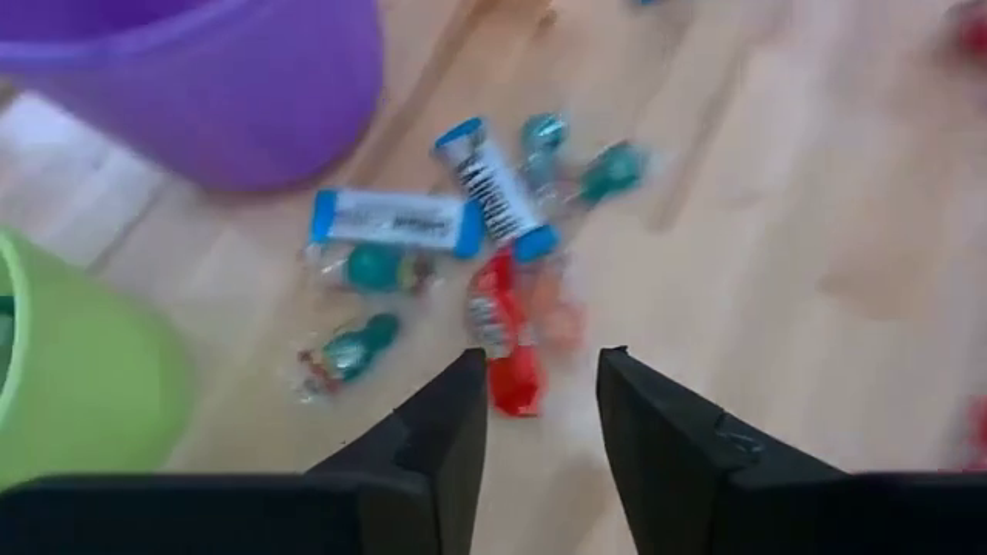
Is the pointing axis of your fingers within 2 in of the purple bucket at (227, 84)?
no

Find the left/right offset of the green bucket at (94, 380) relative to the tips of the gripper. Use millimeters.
left by 160 mm

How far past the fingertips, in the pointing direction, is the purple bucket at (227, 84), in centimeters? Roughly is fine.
10 cm

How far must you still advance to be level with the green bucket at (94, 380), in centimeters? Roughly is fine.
6 cm

